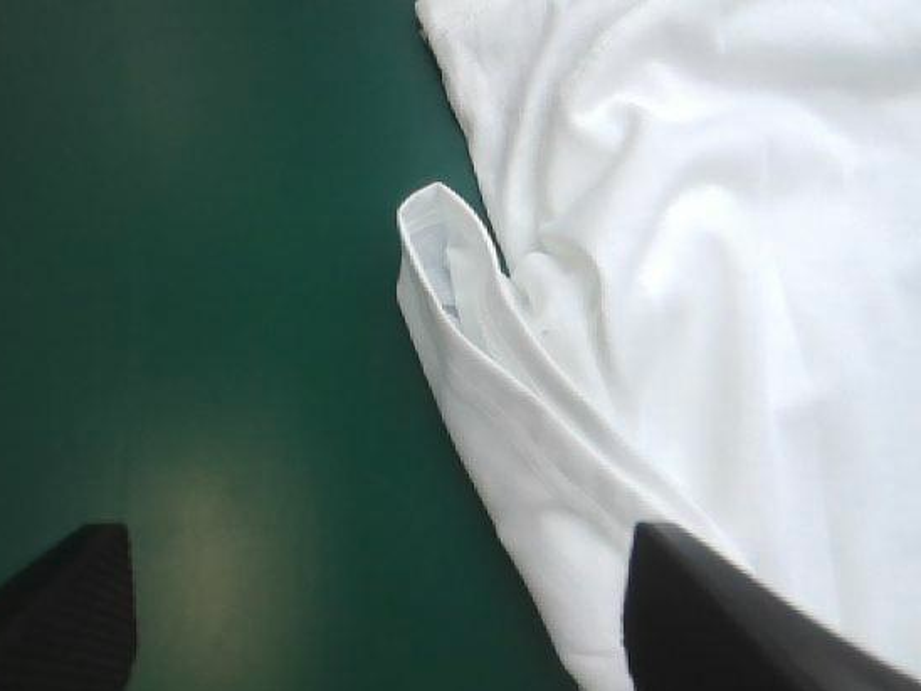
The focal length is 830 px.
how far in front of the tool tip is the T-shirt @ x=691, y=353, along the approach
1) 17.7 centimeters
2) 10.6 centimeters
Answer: 1) 17.7 centimeters
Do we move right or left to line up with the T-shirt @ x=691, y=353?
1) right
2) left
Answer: 1) right
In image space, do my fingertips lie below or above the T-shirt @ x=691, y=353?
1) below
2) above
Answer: 1) below
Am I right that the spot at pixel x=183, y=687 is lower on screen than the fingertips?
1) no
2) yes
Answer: 2) yes
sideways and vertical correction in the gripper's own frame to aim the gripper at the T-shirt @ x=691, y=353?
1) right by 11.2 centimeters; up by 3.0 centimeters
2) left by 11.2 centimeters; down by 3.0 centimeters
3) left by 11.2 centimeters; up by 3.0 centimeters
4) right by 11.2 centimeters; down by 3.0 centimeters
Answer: 4) right by 11.2 centimeters; down by 3.0 centimeters
